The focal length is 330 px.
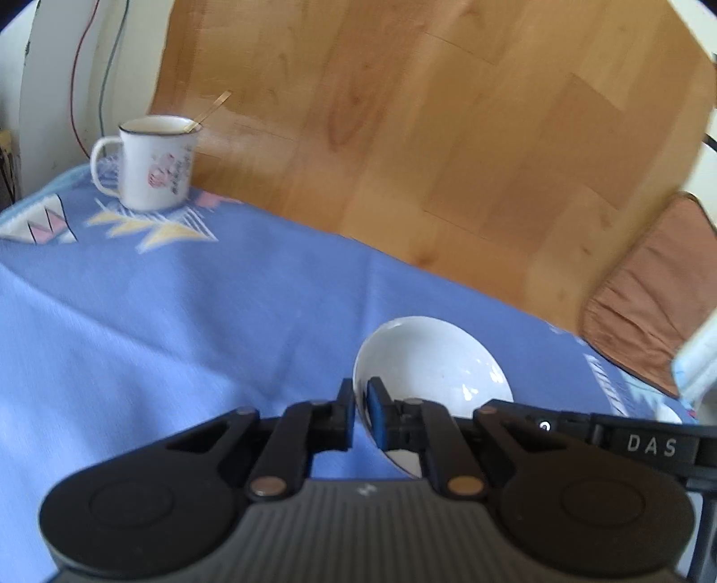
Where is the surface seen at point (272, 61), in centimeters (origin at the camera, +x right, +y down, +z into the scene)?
(-11.2, -29.1, 30.5)

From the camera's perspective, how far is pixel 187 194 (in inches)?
12.24

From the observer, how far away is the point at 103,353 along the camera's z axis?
154 millimetres

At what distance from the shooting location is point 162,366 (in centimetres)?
16.7

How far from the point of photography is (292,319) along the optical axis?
9.56 inches

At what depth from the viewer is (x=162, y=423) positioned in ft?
0.473

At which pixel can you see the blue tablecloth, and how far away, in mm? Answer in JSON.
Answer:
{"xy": [179, 323], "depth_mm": 193}

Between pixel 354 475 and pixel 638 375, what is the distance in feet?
1.745

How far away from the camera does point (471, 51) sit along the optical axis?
28.1cm

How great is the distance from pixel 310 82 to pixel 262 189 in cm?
14.4

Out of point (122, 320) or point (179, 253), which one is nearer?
point (122, 320)

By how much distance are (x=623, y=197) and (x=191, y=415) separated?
547 millimetres

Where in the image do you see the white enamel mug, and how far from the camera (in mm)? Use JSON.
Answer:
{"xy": [155, 164], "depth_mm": 245}

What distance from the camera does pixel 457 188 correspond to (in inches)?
15.33

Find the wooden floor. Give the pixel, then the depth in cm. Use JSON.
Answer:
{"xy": [448, 135], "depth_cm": 35.1}

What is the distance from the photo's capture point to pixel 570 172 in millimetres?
353

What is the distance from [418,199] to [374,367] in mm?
299

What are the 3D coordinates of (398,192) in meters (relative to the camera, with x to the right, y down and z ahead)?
(0.039, -0.143, 0.398)

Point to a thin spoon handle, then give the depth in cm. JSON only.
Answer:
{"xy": [211, 108], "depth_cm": 34.0}

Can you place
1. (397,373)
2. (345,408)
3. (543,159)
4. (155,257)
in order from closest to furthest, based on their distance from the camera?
(345,408), (397,373), (155,257), (543,159)

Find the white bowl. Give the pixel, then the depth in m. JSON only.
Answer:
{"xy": [442, 366], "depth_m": 0.176}

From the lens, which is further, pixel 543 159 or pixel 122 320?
pixel 543 159
